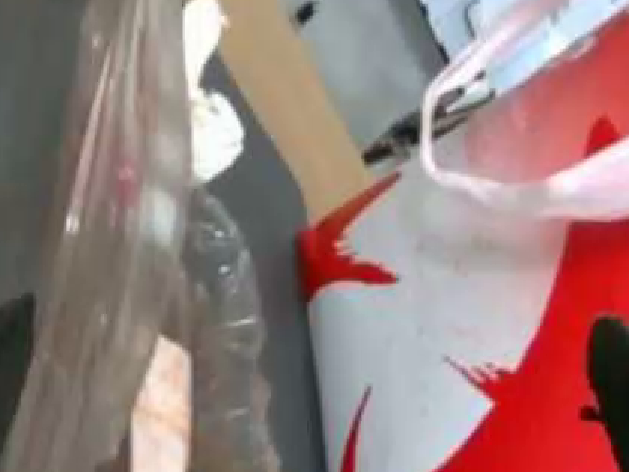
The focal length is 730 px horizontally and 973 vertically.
Of the spot at pixel column 443, row 459 and the spot at pixel column 51, row 398, nearest the camera position is the spot at pixel column 51, row 398.
The depth of the spot at pixel column 297, row 230 exceeds that of the spot at pixel column 599, row 85 by 191 millimeters.
From the lens, the spot at pixel column 441, row 192 is about 397 millimeters away.
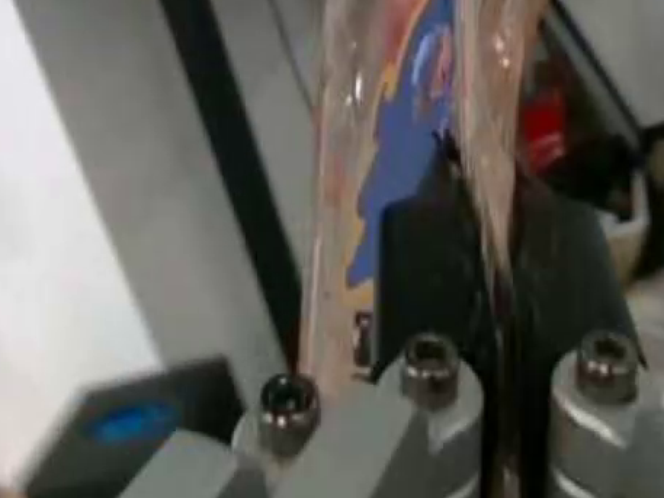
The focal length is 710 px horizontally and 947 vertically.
Of the spot at pixel column 586, row 279 and the spot at pixel column 594, row 13, nearest the camera position is the spot at pixel column 586, row 279.
The depth of the spot at pixel column 45, row 354 exceeds that of the spot at pixel column 18, row 22 by 165 millimeters.
From the lens, the spot at pixel column 10, row 135 is about 766 millimeters away.
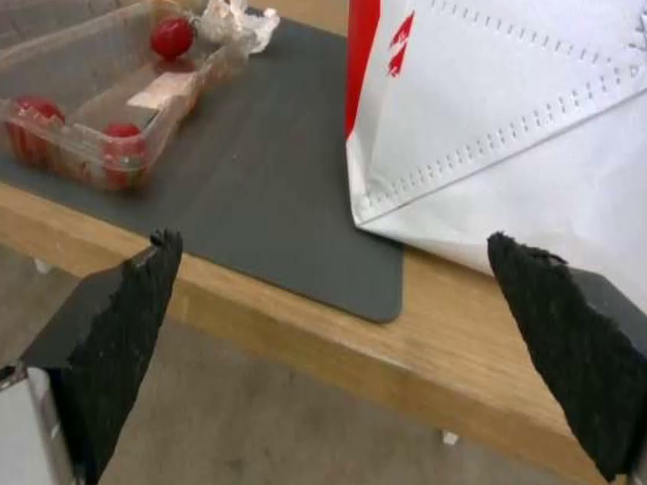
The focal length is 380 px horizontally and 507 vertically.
The depth of the spot at pixel column 230, row 458 exceeds that of the spot at pixel column 53, row 229 by 649 millimeters.
From the lens, the spot at pixel column 325, row 285 is about 191 millimeters away.
